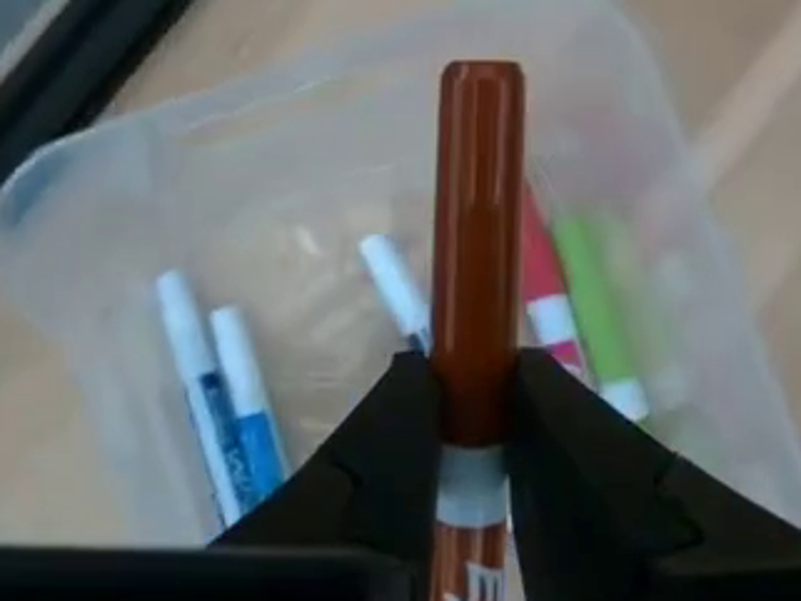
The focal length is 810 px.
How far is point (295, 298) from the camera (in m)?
0.236
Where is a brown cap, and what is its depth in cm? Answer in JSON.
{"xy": [470, 285], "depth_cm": 9.3}
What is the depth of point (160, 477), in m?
0.233
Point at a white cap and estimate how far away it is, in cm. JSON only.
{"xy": [393, 280], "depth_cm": 23.1}
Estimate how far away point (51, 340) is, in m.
0.239
